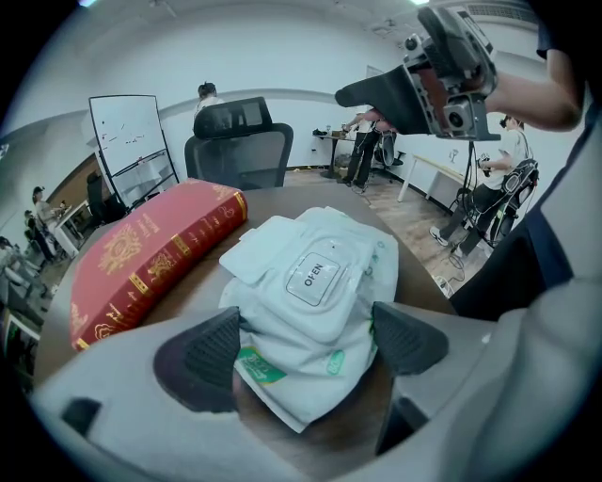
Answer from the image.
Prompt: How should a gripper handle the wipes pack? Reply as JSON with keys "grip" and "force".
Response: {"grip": "hold both sides of the soft pack", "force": "gentle"}

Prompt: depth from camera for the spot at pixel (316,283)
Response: approx. 0.099m

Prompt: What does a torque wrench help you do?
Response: It helps you tighten a bolt or nut to a set torque.

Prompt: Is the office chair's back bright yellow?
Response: No, the chair's back is dark.

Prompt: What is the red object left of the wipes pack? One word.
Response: Book

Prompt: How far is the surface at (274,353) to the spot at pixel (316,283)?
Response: approx. 0.054m

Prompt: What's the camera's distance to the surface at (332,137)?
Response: approx. 2.040m

